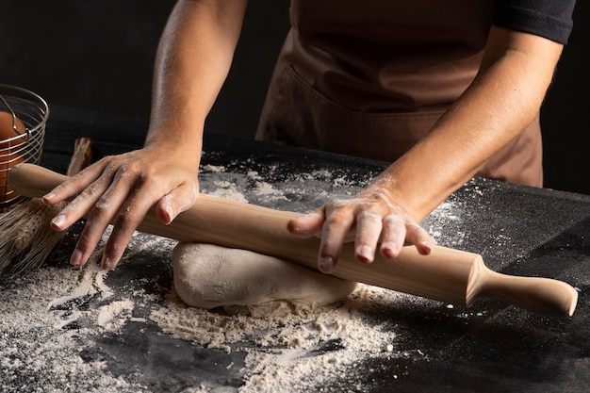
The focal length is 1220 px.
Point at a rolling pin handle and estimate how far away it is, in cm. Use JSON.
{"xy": [530, 293], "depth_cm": 86.0}
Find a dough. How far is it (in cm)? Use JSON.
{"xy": [248, 279], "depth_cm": 89.3}
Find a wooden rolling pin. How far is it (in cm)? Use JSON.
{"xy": [282, 244], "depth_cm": 91.0}
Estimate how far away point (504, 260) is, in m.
0.974
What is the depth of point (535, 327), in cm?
88.3
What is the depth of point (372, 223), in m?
0.841
